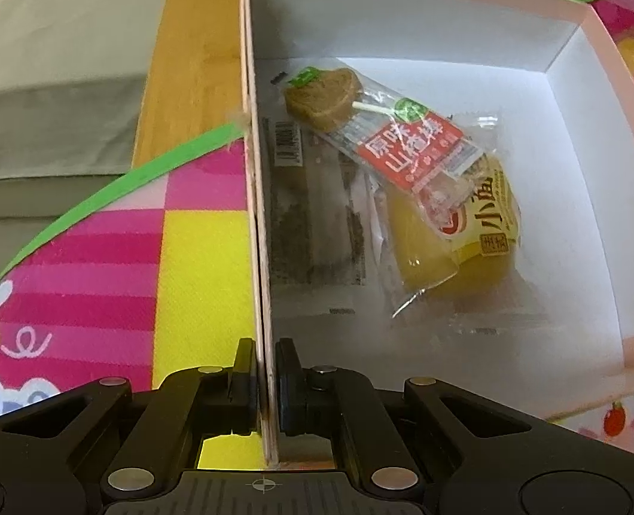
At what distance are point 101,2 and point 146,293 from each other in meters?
0.28

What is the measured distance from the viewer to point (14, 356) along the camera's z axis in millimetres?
160

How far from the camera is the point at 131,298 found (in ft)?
0.58

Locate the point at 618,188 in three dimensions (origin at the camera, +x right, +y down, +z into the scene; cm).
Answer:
(16.6, -3.5, 19.8)

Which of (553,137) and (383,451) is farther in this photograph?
(553,137)

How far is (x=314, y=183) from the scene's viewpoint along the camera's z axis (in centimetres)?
19.9

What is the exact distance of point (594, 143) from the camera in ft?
0.69

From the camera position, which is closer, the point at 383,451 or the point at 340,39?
the point at 383,451

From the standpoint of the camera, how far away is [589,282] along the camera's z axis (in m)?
0.21

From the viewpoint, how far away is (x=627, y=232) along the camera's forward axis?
19.6cm

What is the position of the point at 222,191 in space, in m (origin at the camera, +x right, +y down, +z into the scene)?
(-0.044, -0.031, 0.201)

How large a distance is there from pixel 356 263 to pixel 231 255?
55mm

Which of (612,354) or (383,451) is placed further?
(612,354)

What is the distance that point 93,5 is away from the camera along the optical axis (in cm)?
29.7

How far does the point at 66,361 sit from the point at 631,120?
295 mm

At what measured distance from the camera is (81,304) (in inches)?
6.82

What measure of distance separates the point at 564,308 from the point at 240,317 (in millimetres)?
160

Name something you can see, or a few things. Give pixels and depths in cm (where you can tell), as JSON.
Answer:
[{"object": "lollipop pack", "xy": [405, 140]}, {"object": "yellow snack pack", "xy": [465, 235]}, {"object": "bright play mat", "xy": [118, 265], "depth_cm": 18.2}]
